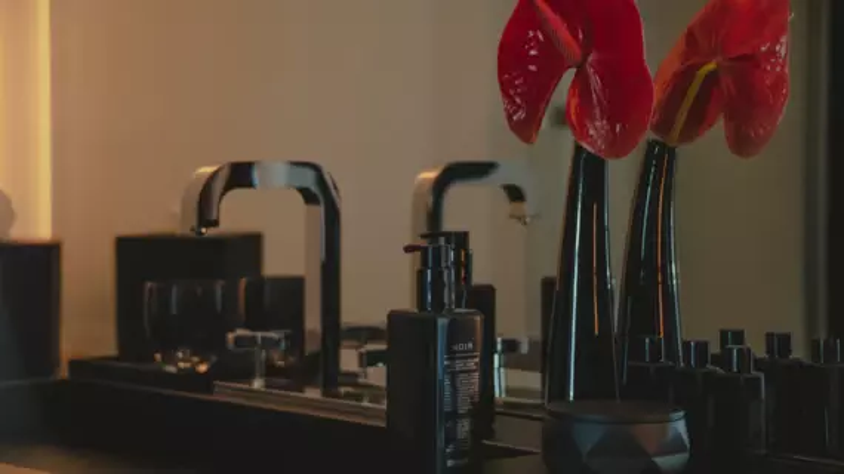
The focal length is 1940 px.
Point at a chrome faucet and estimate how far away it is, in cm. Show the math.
Pixel: (317, 233)
Opposite edges: (234, 162), (338, 387)
Apparent span = √((338 − 234)² + (387 − 162)²) = 248 px
Actual span ≈ 22.9 cm
Distance = focal length × actual span ÷ apparent span = 1940 × 22.9 ÷ 248 = 179.1 cm
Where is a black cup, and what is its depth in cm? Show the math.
Pixel: (190, 322)
Opposite edges: (153, 351), (236, 283)
Apparent span = √((236 − 153)² + (351 − 283)²) = 107 px
Actual span ≈ 10.6 cm
Distance = focal length × actual span ÷ apparent span = 1940 × 10.6 ÷ 107 = 192.2 cm
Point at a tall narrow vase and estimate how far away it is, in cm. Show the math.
Pixel: (584, 294)
Opposite edges: (578, 397), (587, 151)
Apparent span = √((587 − 578)² + (397 − 151)²) = 246 px
Actual span ≈ 19.6 cm
Distance = focal length × actual span ÷ apparent span = 1940 × 19.6 ÷ 246 = 154.6 cm
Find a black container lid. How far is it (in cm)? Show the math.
Pixel: (613, 412)
Opposite edges: (547, 411), (684, 414)
Apparent span = √((684 − 547)² + (414 − 411)²) = 137 px
Actual span ≈ 10.0 cm
Distance = focal length × actual span ÷ apparent span = 1940 × 10.0 ÷ 137 = 141.6 cm
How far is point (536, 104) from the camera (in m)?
1.538
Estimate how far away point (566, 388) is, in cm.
154.2
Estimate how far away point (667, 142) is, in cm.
160.4
